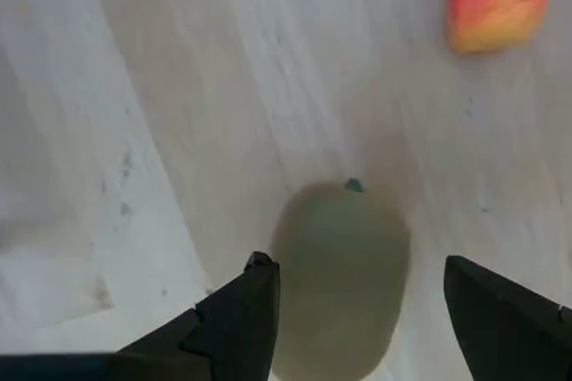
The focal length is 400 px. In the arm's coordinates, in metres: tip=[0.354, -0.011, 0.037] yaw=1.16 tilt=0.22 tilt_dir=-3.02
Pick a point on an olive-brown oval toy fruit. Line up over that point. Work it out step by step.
Olive-brown oval toy fruit: at (339, 282)
Where the gripper would land: (363, 246)
Offset right in the picture ≈ -0.007 m
Offset up in the picture ≈ -0.011 m
Picture right, in the arm's axes = (cos(yaw), sin(yaw)) = (cos(1.16), sin(1.16)) = (0.399, 0.917)
Picture up, in the arm's axes = (-sin(yaw), cos(yaw)) = (-0.917, 0.399)
Move = offset right × picture right + offset up × picture up = -0.007 × (0.399, 0.917) + (-0.011) × (-0.917, 0.399) = (0.007, -0.011) m
New position = tip + move = (0.354, -0.011) + (0.007, -0.011) = (0.361, -0.022) m
Distance to move = √(0.007² + (-0.011)²) = 0.013 m
Lined up to begin with (within 0.02 m)? 0.013 < 0.02, so yes
